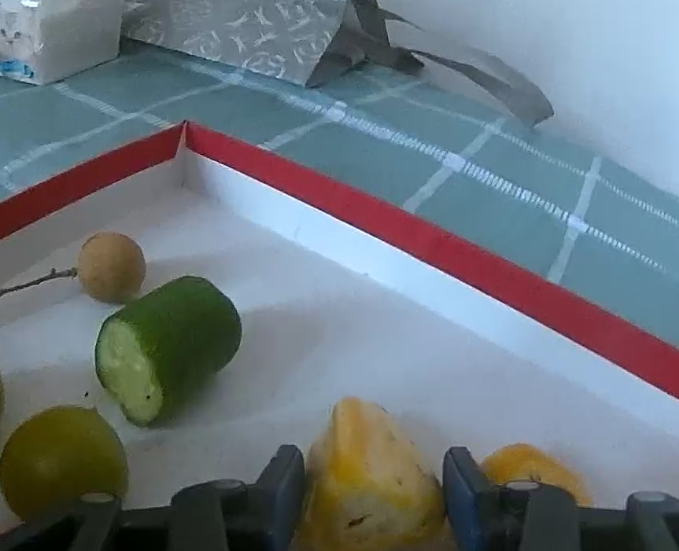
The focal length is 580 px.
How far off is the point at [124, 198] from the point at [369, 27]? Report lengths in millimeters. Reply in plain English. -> Straight-line distance, the point at [369, 27] to the point at [124, 198]: 308 mm.
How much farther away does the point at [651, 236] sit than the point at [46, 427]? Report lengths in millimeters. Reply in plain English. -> Behind the point at [46, 427], at a greater camera distance, sits the point at [651, 236], by 245 mm.
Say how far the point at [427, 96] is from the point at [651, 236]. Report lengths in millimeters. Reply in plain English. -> The distance of the point at [427, 96] from the point at [651, 236] is about 221 mm.
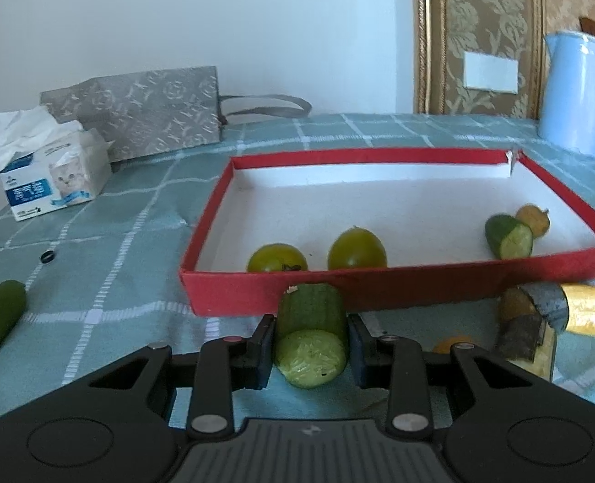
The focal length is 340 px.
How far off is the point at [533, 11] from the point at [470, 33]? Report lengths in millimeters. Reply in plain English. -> Straight-line distance, the point at [470, 33] to the point at [533, 11]: 239 mm.
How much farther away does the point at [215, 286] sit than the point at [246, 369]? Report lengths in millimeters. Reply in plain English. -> Behind the point at [246, 369], at a greater camera distance, sits the point at [215, 286], by 80 mm.
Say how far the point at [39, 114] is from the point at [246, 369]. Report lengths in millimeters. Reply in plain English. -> The distance of the point at [39, 114] from the point at [246, 369] is about 400 mm.
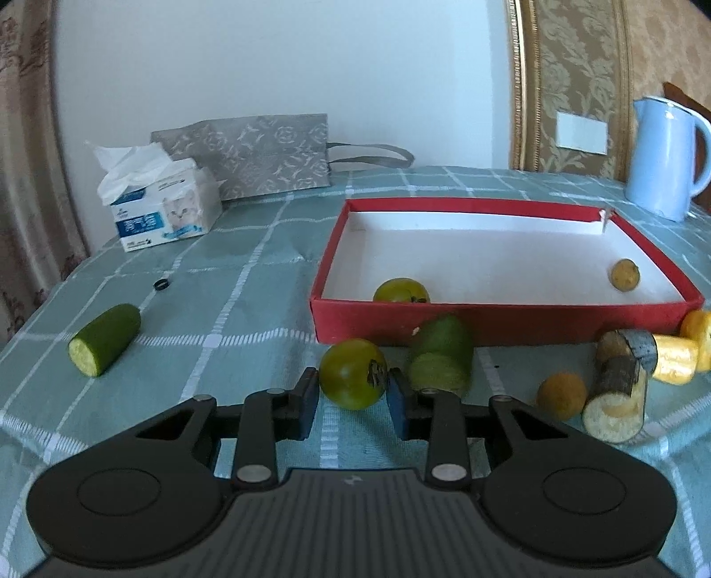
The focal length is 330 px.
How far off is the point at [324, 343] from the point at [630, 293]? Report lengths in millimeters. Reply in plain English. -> Straight-line distance, the point at [630, 293] to the point at [324, 343]: 269 mm.
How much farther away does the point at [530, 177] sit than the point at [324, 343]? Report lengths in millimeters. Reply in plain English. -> Behind the point at [324, 343], at a greater camera distance, sits the point at [530, 177], by 358 mm.
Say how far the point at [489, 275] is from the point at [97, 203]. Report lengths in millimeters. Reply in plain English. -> The distance of the point at [489, 275] from the point at [97, 203] is about 1062 mm.
